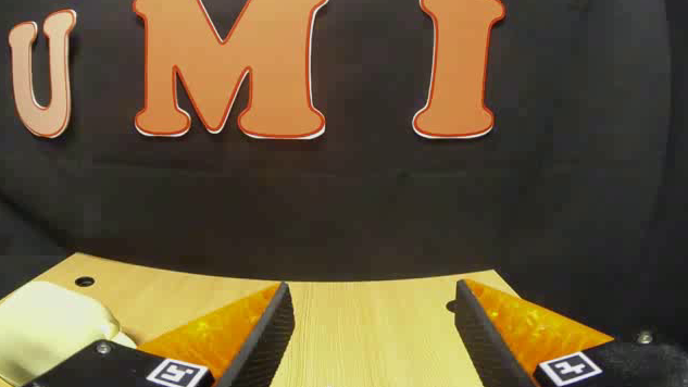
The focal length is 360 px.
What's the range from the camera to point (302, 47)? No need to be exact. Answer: 52 cm or so.
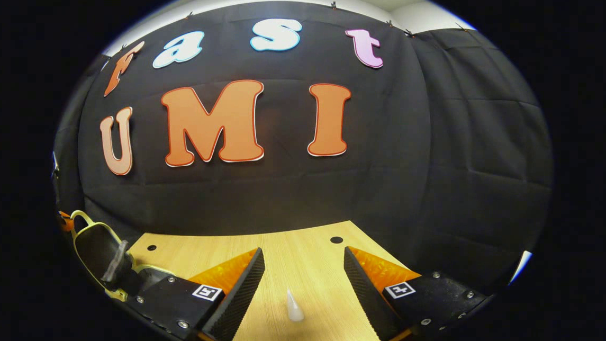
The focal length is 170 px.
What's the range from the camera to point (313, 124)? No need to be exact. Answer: 58 cm or so.
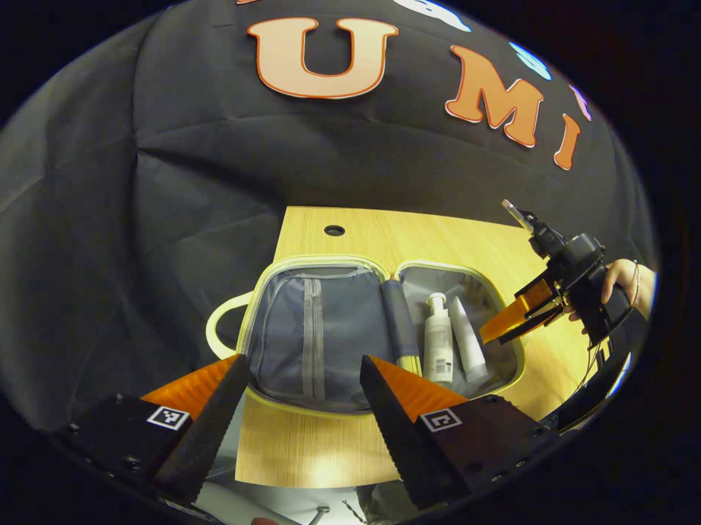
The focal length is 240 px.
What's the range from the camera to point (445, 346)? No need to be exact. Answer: 32 cm or so.
